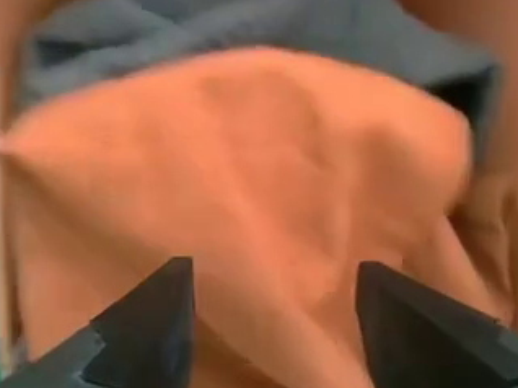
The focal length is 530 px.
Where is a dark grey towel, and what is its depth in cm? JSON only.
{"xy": [163, 15], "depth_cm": 19.0}
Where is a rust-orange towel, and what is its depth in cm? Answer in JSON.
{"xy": [264, 162], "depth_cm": 14.3}
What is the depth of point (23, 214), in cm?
13.4
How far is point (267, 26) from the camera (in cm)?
17.7
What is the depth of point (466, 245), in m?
0.171
